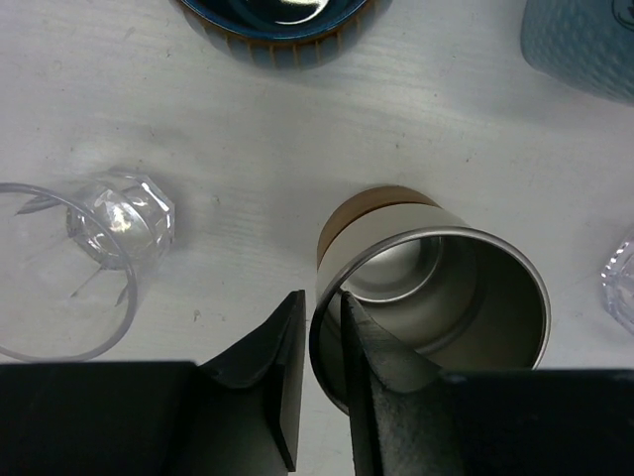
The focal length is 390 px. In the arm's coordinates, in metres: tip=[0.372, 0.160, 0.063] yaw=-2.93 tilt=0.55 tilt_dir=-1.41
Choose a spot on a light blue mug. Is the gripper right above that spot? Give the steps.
Light blue mug: pixel (576, 40)
Going straight down, the gripper lands at: (319, 251)
Gap right in the image: about 0.085 m
Gap up in the image: about 0.088 m
Image right, in the arm's axes = (cos(yaw), sin(yaw)) = (cos(-2.93), sin(-2.93)) = (-0.978, -0.210)
Image up, in the arm's axes = (-sin(yaw), cos(yaw)) = (0.210, -0.978)
Move = gap right * image right + gap up * image up = 0.085 * (-0.978, -0.210) + 0.088 * (0.210, -0.978) = (-0.065, -0.104) m
Goal = tip + move = (0.372, 0.160) + (-0.065, -0.104) = (0.307, 0.056) m
Distance to move = sqrt((-0.065)^2 + (-0.104)^2) = 0.123 m
Lined up (within 0.02 m)? 0.123 >= 0.02, so no
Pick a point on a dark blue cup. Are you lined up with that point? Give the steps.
Dark blue cup: pixel (267, 34)
Going straight down, the gripper lands at: (319, 251)
Gap right in the image: about -0.015 m
Gap up in the image: about 0.086 m
Image right, in the arm's axes = (cos(yaw), sin(yaw)) = (cos(-2.93), sin(-2.93)) = (-0.978, -0.210)
Image up, in the arm's axes = (-sin(yaw), cos(yaw)) = (0.210, -0.978)
Move = gap right * image right + gap up * image up = -0.015 * (-0.978, -0.210) + 0.086 * (0.210, -0.978) = (0.033, -0.081) m
Goal = tip + move = (0.372, 0.160) + (0.033, -0.081) = (0.405, 0.079) m
Distance to move = sqrt(0.033^2 + (-0.081)^2) = 0.087 m
Lined up (within 0.02 m)? 0.087 >= 0.02, so no
